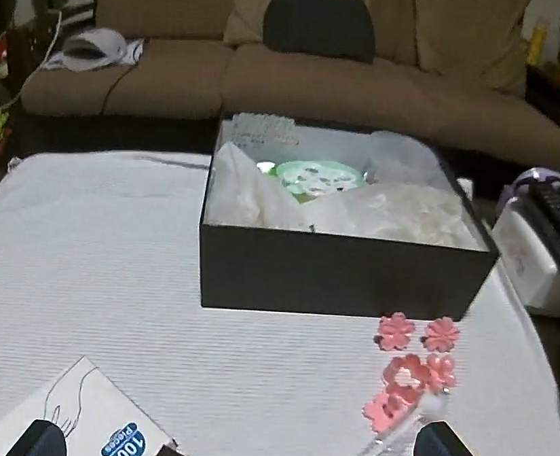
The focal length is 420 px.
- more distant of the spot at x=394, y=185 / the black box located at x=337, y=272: The spot at x=394, y=185
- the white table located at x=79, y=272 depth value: 470 millimeters
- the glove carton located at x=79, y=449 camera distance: 284 millimeters
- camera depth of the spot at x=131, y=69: 1097 millimeters
